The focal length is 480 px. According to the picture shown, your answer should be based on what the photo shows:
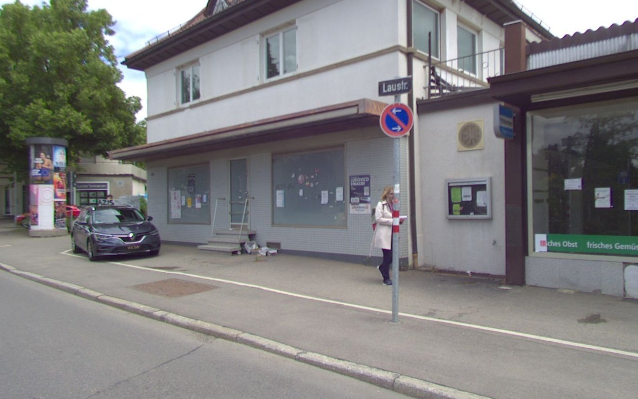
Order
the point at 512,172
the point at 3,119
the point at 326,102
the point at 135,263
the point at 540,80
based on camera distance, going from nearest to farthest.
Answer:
the point at 540,80, the point at 512,172, the point at 326,102, the point at 135,263, the point at 3,119

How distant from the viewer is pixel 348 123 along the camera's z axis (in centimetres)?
986

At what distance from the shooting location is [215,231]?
14.4 metres

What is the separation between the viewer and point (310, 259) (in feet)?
37.3

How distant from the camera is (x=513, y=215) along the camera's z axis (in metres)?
8.11

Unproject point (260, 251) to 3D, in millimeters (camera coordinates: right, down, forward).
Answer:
(-1529, 1302, 12467)

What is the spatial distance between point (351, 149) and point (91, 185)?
32.3 m

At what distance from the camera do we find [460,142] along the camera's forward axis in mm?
9708

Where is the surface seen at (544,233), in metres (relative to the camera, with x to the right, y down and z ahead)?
(3.78, 0.56, 7.88)

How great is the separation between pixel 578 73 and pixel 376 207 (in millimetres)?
3743

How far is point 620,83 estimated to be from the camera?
21.0 ft

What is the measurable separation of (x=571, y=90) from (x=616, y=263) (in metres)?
2.63

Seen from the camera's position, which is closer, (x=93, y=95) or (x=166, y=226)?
(x=166, y=226)

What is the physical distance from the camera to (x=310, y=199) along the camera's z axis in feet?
38.0

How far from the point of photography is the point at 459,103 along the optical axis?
9603 millimetres

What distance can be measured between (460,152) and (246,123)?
6294 millimetres

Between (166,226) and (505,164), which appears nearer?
(505,164)

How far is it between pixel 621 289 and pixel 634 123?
4229 millimetres

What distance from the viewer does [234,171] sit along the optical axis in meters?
14.0

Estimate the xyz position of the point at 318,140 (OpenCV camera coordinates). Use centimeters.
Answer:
(-1, -137, 1136)

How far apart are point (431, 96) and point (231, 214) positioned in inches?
261

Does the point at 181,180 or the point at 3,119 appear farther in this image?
the point at 3,119

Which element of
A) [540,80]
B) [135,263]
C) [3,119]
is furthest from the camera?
[3,119]
